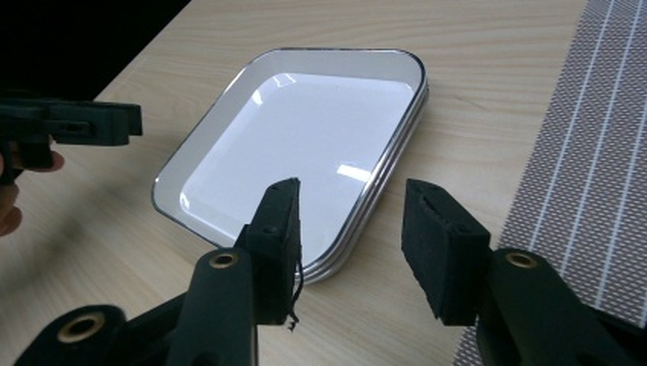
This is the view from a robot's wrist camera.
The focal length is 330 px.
[request] Please give distance of point (417, 67) from point (437, 110). (in centimetres)
[reply] 3.1 centimetres
[request] Give me the range from the camera to point (525, 20). (in centimetres)
[reply] 21.6 centimetres
[request] is the camera less than 11 centimetres away from point (417, 67)
[reply] no
[request] What is the distance between the camera and point (568, 41), in centimetres?
[reply] 19.4 centimetres
